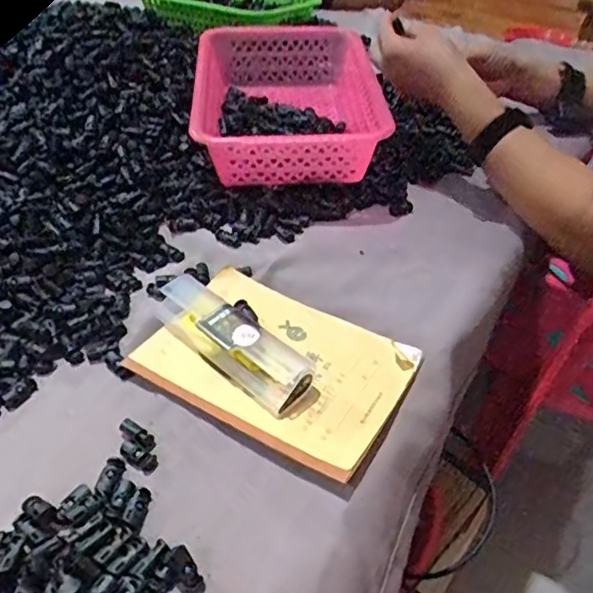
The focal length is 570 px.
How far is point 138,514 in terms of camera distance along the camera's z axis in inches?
14.87

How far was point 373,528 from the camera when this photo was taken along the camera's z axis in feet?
1.33

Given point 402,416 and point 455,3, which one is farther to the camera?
point 455,3

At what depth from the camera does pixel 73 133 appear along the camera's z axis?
62.8 centimetres

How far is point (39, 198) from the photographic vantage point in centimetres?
58.8

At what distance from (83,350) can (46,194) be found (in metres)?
0.20

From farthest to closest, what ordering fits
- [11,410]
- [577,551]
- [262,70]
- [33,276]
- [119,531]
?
[577,551] → [262,70] → [33,276] → [11,410] → [119,531]

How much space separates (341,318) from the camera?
521 mm

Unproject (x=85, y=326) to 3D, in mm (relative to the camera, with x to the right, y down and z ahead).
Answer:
(-185, 26, 499)

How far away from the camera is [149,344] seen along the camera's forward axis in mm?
493

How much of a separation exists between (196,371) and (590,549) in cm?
80.2

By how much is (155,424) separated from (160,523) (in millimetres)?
80

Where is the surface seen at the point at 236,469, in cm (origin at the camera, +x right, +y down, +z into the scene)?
(-4.4, 12.7, 41.7)

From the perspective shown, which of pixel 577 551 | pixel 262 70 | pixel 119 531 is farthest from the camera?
pixel 577 551

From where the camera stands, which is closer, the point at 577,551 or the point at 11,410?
the point at 11,410

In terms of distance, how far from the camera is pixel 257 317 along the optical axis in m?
0.51

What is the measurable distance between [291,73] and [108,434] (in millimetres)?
580

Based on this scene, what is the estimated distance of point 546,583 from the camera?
891 millimetres

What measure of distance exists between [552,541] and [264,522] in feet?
2.46

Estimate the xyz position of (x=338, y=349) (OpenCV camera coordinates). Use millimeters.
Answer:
(36, 46, 490)

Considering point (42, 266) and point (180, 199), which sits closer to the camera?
point (42, 266)

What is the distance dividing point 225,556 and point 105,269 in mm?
311

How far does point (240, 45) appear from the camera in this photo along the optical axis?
0.78 m
